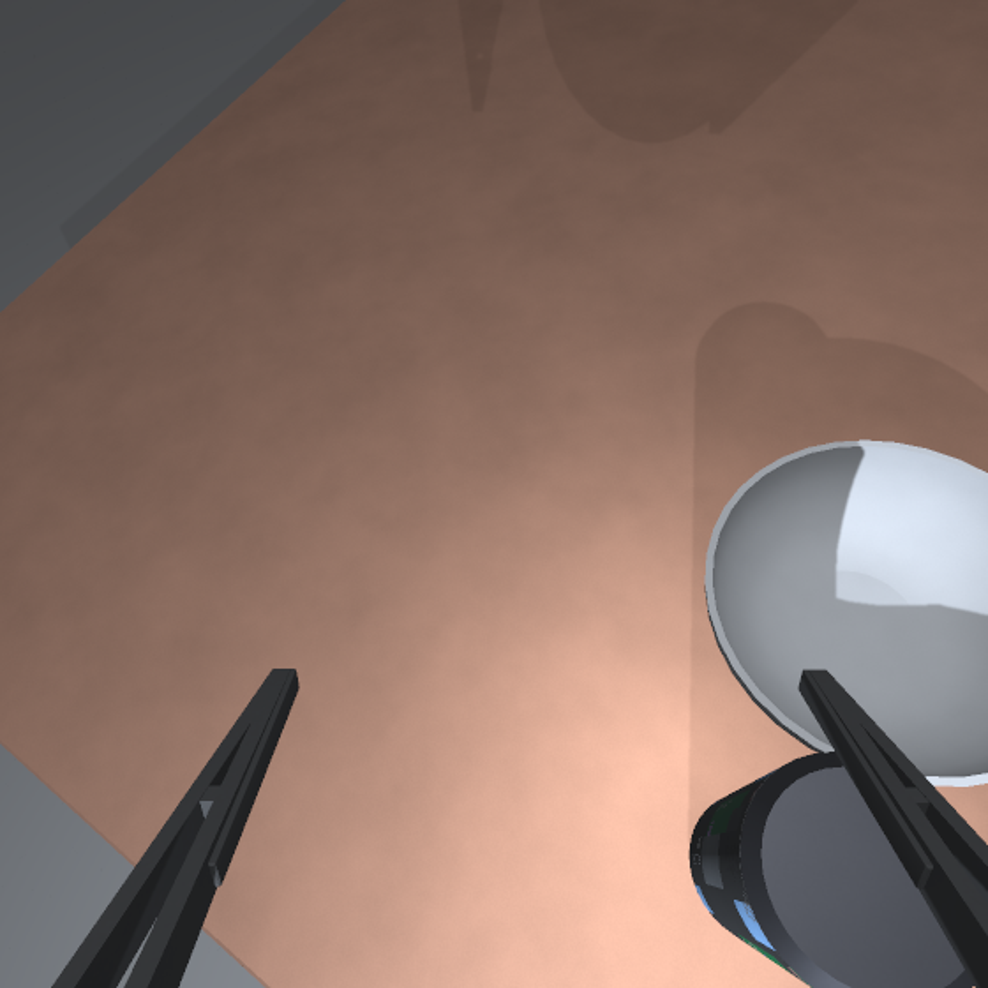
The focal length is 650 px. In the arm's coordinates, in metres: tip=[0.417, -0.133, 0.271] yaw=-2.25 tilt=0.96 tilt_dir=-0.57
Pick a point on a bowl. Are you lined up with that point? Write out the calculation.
Bowl: pixel (863, 595)
Spot straight below the gripper: (585, 776)
Gap right in the picture ≈ 0.135 m
Gap up in the picture ≈ 0.075 m
Picture right, in the arm's axes = (cos(yaw), sin(yaw)) = (cos(-2.25), sin(-2.25)) = (-0.628, -0.778)
Picture up, in the arm's axes = (-sin(yaw), cos(yaw)) = (0.778, -0.628)
Move = gap right · picture right + gap up · picture up = 0.135 · (-0.628, -0.778) + 0.075 · (0.778, -0.628) = (-0.026, -0.152) m
New position = tip + move = (0.417, -0.133) + (-0.026, -0.152) = (0.391, -0.285) m
Distance to move = √((-0.026)² + (-0.152)²) = 0.154 m
Lined up (within 0.02 m)? 0.154 ≥ 0.02, so no
